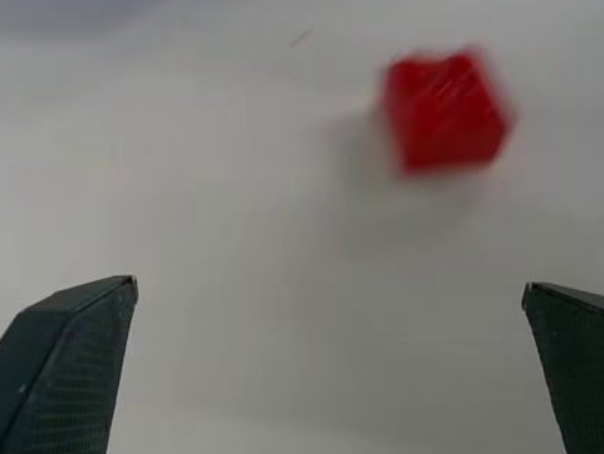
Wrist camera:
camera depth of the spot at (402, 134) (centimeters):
17.7
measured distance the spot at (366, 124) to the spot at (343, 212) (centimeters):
3.6
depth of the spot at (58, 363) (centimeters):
6.6
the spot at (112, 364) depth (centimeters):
8.6
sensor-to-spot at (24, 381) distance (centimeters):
6.1
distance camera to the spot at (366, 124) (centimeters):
18.8
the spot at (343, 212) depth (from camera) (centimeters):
16.8
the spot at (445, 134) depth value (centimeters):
17.0
